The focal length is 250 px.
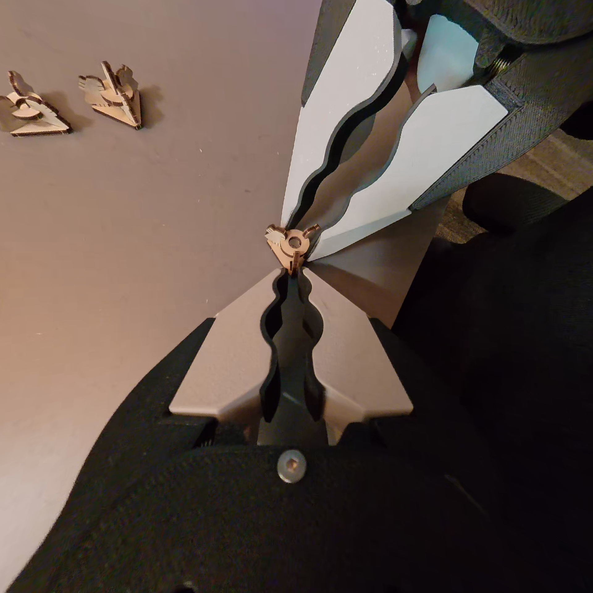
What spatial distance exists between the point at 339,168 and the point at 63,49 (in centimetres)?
19.2

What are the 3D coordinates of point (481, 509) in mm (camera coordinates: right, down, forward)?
(35, 40, 47)

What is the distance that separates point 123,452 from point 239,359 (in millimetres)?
34

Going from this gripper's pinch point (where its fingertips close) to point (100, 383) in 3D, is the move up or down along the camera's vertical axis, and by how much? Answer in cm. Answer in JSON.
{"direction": "down", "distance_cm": 5.7}

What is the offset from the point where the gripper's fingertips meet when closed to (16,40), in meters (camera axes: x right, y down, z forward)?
(-0.172, -0.143, 0.000)

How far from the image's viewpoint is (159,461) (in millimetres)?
54

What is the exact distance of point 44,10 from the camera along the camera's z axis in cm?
16.2

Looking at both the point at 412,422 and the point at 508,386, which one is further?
the point at 508,386

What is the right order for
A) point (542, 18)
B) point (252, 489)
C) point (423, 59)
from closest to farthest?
point (252, 489), point (542, 18), point (423, 59)

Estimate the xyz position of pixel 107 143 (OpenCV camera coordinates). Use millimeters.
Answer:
(-114, -93, 150)

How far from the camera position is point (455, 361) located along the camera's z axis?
0.472 feet

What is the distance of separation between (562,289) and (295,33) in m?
0.26

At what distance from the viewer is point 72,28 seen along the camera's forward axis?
16.3 centimetres

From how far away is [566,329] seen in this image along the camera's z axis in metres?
0.11

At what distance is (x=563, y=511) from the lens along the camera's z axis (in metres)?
0.10

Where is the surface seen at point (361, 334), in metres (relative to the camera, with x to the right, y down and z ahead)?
(0.023, 0.014, 0.088)

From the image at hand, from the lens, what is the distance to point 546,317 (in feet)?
0.40

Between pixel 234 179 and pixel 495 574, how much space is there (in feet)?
0.61

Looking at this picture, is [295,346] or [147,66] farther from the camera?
[147,66]

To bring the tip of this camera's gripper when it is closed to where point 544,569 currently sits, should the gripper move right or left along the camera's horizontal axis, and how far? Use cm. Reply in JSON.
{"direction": "right", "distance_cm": 4.1}

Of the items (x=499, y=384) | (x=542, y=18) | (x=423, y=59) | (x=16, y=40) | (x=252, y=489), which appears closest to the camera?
(x=252, y=489)

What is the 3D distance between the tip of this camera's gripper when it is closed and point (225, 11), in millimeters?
219

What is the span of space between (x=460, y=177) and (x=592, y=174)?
7.205ft

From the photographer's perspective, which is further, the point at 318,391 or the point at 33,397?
the point at 33,397

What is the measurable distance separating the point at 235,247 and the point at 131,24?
0.585ft

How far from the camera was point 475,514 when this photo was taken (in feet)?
0.14

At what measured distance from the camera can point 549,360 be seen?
0.374 ft
